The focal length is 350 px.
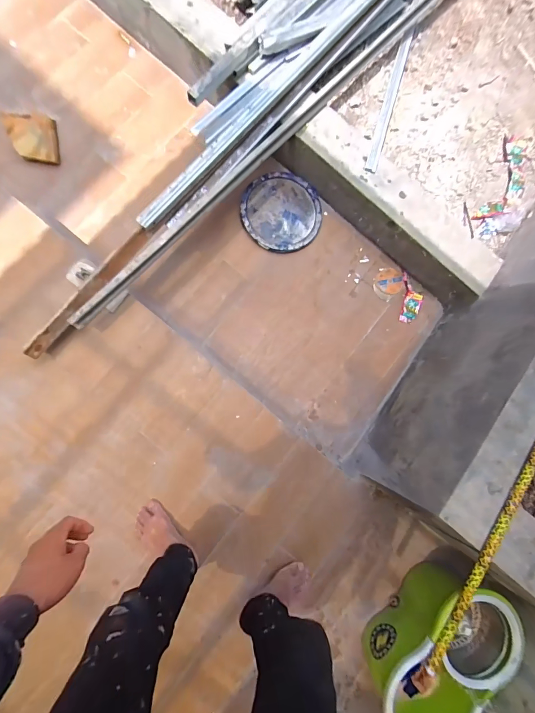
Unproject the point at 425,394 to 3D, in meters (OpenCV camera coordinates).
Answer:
(0.511, 0.122, 1.129)

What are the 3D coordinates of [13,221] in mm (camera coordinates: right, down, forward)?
(-775, -413, 1064)

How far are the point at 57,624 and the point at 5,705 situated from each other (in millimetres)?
224

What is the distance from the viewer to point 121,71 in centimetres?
133.4

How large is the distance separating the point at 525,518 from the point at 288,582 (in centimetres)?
67.6

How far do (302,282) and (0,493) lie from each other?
3.809ft

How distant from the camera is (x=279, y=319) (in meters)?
1.288

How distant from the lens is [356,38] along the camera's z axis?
3.960 feet

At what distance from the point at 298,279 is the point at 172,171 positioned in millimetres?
626

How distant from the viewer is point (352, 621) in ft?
3.604

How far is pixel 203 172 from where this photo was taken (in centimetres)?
106.1

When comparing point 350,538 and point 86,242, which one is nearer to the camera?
point 350,538

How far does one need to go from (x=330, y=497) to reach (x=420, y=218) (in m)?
1.006

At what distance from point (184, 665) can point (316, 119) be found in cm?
180.6

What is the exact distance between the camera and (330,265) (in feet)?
4.450

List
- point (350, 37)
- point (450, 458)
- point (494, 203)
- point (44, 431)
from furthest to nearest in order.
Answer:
point (494, 203)
point (350, 37)
point (44, 431)
point (450, 458)

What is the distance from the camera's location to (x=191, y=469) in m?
1.086

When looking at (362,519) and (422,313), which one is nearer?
(362,519)

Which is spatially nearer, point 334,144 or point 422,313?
point 334,144

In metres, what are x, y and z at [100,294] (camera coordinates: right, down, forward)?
(-0.480, -0.179, 1.001)

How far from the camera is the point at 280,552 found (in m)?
1.105

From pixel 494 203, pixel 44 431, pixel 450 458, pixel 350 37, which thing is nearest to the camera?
pixel 450 458

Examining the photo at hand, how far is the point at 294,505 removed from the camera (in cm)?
111.8
